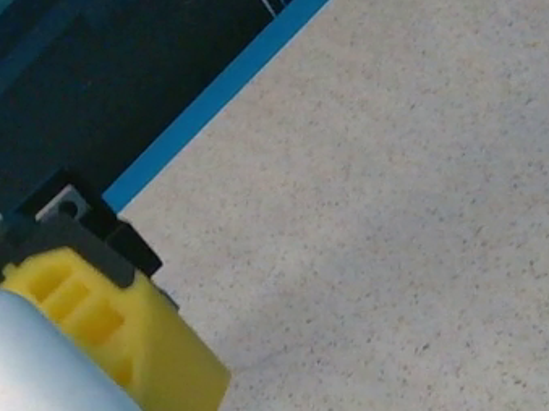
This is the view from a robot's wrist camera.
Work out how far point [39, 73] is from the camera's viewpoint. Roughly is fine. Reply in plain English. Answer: Measured from the camera, point [39, 73] is 0.69 m away.
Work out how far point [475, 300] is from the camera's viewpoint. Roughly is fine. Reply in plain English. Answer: Measured from the camera, point [475, 300] is 0.44 m away.
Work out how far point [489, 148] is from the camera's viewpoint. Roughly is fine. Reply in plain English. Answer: Measured from the camera, point [489, 148] is 0.52 m away.
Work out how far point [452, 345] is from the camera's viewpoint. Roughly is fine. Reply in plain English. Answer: Measured from the camera, point [452, 345] is 0.43 m away.
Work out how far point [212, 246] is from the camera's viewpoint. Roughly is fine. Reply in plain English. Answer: Measured from the camera, point [212, 246] is 0.61 m away.
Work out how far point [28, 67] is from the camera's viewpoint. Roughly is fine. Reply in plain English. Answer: Measured from the camera, point [28, 67] is 0.68 m away.
